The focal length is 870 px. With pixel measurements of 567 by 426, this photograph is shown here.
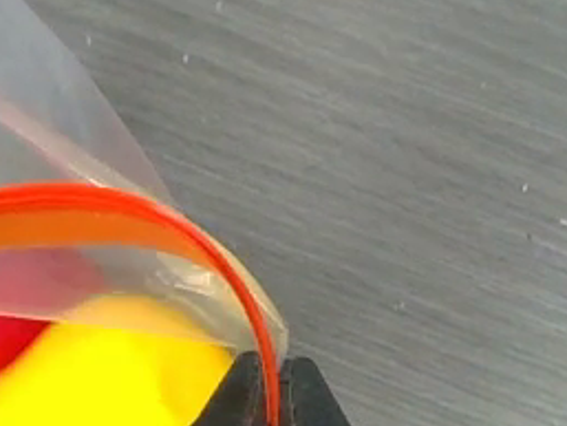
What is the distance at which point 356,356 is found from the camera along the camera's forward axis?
35.1 cm

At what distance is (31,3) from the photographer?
38.1cm

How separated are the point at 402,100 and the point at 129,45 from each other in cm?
11.9

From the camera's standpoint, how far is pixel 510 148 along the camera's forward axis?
361 millimetres

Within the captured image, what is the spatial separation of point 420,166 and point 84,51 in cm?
15.1

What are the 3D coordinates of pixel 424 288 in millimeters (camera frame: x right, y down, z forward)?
(58, 31, 354)

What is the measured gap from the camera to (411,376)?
348 mm

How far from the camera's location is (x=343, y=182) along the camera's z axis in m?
0.362

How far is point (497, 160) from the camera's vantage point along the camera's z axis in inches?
14.18

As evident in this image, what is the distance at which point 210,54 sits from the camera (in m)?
0.373

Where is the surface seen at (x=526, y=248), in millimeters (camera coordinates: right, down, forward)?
(99, 15, 354)

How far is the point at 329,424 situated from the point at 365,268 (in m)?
0.252

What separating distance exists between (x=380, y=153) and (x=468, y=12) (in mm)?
71

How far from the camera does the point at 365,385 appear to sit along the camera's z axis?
0.349 m

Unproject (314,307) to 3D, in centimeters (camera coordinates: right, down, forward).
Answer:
(1.3, 3.9, 35.5)

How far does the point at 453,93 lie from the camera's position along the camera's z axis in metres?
0.366
